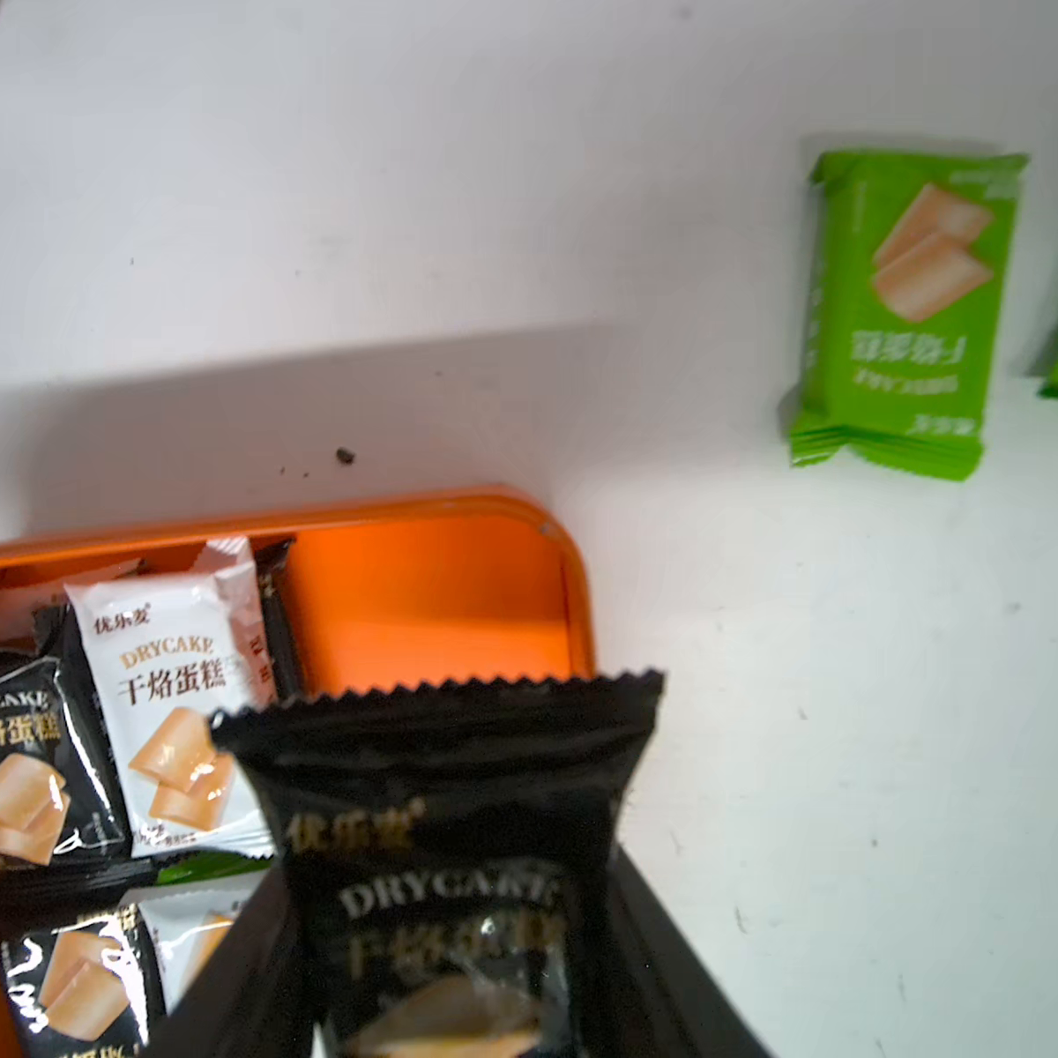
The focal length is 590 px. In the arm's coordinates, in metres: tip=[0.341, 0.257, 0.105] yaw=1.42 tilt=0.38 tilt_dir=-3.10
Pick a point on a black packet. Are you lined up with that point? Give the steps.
Black packet: pixel (450, 823)
Spot straight below the gripper: (447, 863)
Gap right in the picture ≈ 0.002 m
Gap up in the picture ≈ 0.022 m
Picture right, in the arm's axes = (cos(yaw), sin(yaw)) = (cos(1.42), sin(1.42)) = (0.150, 0.989)
Picture up, in the arm's axes = (-sin(yaw), cos(yaw)) = (-0.989, 0.150)
Move = gap right × picture right + gap up × picture up = 0.002 × (0.150, 0.989) + 0.022 × (-0.989, 0.150) = (-0.021, 0.005) m
Goal = tip + move = (0.341, 0.257) + (-0.021, 0.005) = (0.320, 0.262) m
Distance to move = √((-0.021)² + 0.005²) = 0.022 m
Lined up (within 0.02 m)? 0.022 ≥ 0.02, so no
